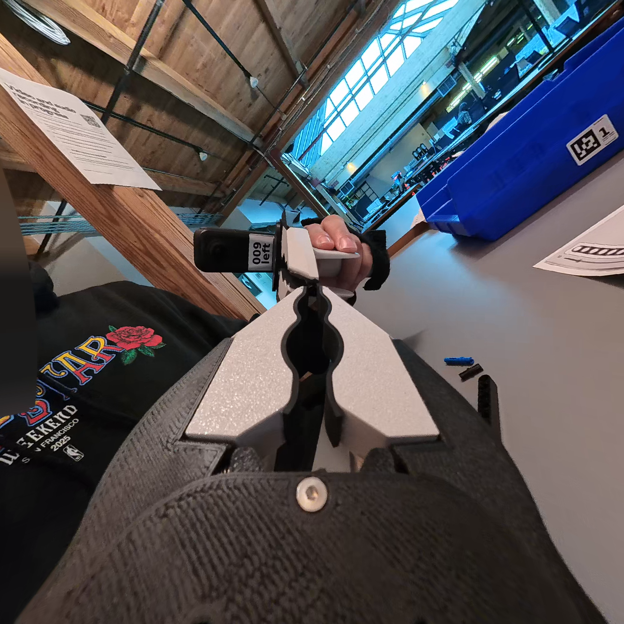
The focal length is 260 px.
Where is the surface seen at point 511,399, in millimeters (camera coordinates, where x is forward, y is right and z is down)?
(157, 119, 52)

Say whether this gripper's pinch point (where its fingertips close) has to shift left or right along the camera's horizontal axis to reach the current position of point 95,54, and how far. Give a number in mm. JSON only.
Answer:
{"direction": "left", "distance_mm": 1826}

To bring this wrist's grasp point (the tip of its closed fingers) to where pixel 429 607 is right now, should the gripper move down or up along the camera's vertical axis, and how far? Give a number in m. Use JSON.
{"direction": "down", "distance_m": 0.057}

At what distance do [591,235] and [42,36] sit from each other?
11.087 ft

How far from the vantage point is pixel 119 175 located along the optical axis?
2.883 ft

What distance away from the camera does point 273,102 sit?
4.513 m

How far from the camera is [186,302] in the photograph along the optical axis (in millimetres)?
408

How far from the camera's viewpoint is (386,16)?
384.6 cm

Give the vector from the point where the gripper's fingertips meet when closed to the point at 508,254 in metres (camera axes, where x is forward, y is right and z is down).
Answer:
(0.139, 0.219, -0.050)

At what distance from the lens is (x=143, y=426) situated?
0.066 m

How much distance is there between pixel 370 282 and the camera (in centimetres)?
28.2

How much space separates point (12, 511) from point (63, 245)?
150.87 inches

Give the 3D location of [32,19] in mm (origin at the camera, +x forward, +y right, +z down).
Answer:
(1545, -1653, -1726)

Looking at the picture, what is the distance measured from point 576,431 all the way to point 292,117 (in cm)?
566.0

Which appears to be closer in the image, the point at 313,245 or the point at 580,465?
the point at 580,465

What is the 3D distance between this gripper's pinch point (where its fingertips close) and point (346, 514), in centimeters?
11.7

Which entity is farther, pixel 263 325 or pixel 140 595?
pixel 263 325

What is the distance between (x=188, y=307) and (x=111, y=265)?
312.2 cm

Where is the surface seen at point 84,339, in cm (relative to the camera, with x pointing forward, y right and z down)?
(27.6, -24.0, 2.9)

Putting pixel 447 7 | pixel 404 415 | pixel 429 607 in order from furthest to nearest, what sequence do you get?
pixel 447 7
pixel 404 415
pixel 429 607

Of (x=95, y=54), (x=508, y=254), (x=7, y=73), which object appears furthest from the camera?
(x=95, y=54)

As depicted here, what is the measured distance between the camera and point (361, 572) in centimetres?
4.1

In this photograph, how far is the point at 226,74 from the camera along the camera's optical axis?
340.8 cm

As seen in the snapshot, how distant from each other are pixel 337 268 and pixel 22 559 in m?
0.299

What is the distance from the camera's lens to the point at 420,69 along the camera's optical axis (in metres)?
4.941

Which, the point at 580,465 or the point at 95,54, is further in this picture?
the point at 95,54

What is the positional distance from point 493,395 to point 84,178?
45.05 inches
